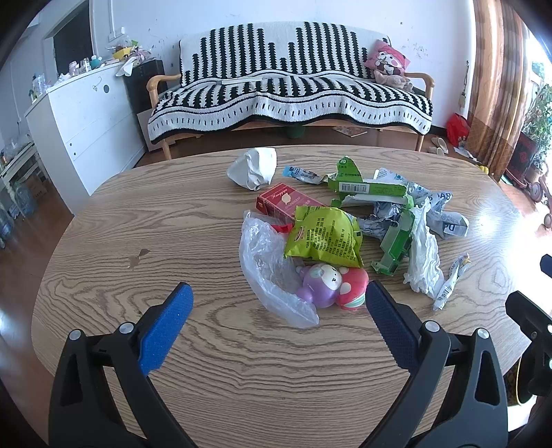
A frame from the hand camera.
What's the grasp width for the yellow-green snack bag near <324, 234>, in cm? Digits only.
7.7
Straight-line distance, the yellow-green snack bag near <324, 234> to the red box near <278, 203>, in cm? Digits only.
9.7
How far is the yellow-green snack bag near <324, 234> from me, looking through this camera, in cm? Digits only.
21.1
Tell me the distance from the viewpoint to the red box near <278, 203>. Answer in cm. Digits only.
28.8
